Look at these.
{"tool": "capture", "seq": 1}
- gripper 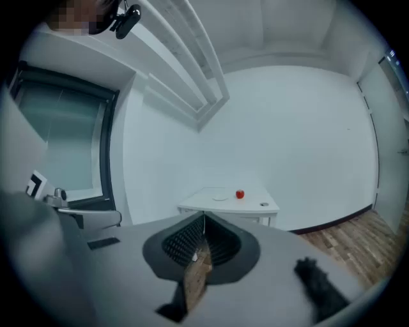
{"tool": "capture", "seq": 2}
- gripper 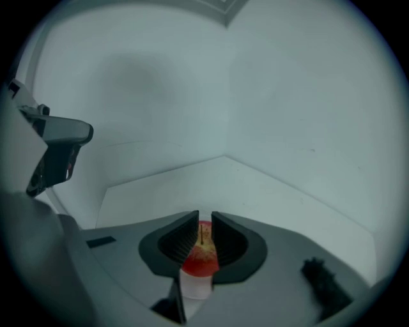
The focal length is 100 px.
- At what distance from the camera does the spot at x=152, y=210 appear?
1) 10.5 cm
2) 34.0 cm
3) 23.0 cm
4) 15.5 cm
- 3
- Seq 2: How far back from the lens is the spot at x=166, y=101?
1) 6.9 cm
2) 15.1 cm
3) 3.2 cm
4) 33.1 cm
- 4
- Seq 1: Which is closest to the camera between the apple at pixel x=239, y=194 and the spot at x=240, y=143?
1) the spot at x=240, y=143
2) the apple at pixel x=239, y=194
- 2
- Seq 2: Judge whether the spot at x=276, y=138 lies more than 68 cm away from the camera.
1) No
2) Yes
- 1
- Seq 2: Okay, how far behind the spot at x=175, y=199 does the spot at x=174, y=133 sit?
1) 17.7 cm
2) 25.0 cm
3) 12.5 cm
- 3
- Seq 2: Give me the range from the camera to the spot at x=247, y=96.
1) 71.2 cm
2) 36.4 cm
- 2
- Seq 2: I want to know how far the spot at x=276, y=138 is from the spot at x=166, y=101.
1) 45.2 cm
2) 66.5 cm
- 1
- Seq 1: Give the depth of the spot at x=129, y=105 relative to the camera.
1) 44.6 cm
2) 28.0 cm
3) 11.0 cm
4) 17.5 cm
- 1
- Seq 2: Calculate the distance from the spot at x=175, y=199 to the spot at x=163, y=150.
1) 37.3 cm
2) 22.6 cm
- 2
